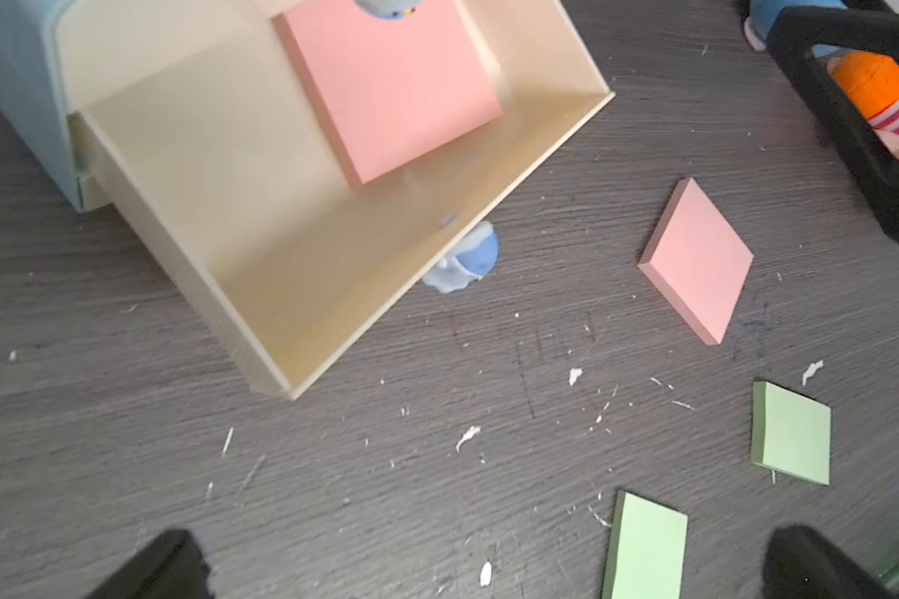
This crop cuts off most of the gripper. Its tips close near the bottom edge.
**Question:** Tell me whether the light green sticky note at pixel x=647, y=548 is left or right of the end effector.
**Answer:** right

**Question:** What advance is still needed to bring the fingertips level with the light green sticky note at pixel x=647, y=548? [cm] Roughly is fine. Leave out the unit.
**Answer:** 16

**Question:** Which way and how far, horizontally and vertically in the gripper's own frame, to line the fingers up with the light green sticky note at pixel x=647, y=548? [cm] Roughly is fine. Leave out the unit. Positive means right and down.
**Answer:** (10, 22)

